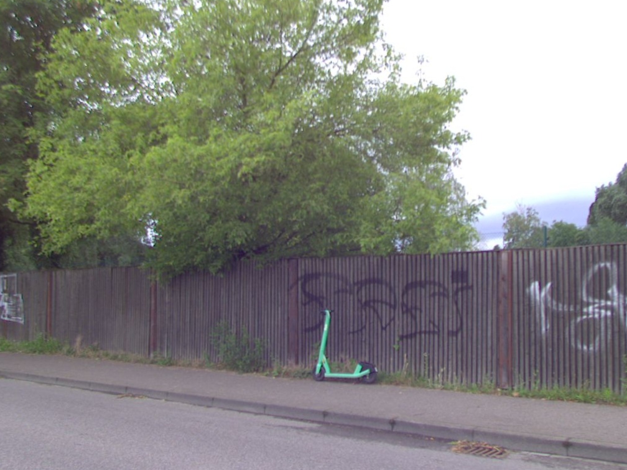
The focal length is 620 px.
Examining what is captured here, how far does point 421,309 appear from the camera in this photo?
9809mm

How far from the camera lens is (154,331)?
45.0 ft

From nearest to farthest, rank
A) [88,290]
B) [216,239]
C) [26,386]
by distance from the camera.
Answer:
[216,239] → [26,386] → [88,290]

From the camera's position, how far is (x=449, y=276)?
9603 mm

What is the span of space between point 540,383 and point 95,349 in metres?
10.5

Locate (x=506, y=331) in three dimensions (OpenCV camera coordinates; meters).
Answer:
(2.83, 1.38, 8.96)

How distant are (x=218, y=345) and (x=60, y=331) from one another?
5.86m

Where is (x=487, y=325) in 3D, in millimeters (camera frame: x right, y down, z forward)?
(2612, 1321, 9164)

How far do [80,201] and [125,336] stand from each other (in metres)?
4.49

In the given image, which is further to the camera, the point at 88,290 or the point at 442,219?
the point at 88,290

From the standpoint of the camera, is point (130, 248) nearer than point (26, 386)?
No

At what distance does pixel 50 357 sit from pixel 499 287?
10726 mm

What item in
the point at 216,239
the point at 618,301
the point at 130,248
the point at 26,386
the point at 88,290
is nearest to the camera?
the point at 618,301

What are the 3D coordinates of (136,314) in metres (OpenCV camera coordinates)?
(-3.99, 1.77, 14.08)

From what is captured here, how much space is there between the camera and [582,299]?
8.35 m

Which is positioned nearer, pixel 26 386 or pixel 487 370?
pixel 487 370

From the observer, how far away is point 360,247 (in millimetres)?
11412

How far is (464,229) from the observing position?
9.18 m

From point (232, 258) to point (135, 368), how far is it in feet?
9.90

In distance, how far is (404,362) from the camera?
391 inches

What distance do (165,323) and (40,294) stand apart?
16.0ft

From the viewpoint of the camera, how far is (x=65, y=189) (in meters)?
11.1

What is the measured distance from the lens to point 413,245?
9564 millimetres
